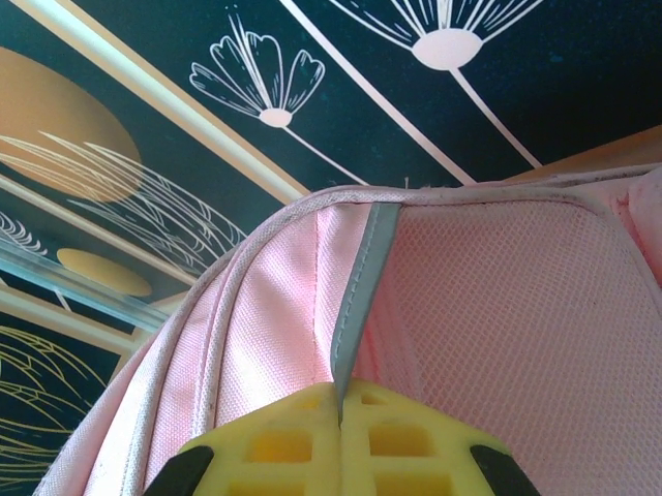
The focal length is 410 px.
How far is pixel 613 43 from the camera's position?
0.24 meters

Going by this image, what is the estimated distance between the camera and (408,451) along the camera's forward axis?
71 mm

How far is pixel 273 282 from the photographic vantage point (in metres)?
0.14

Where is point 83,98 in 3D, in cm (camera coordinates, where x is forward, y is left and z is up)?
(37.7, 23.0, 14.3)

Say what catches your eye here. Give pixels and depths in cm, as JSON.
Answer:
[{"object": "student bag", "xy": [497, 310], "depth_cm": 13.6}]

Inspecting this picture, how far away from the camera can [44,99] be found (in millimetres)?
389

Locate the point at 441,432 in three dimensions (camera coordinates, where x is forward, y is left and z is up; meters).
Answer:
(0.067, -0.018, -0.030)

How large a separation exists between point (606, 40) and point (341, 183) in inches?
9.14

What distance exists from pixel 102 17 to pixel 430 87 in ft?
0.81

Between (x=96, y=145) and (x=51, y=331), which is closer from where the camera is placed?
(x=96, y=145)

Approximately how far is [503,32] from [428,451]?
0.27m

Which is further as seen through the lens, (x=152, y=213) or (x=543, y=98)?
(x=152, y=213)

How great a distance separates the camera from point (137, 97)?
1.190 feet

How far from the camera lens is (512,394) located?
4.99 inches

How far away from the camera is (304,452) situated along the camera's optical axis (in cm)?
7.0

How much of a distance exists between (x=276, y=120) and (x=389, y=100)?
10.0 cm

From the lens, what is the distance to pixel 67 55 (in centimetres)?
33.7

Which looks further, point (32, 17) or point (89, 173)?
point (89, 173)
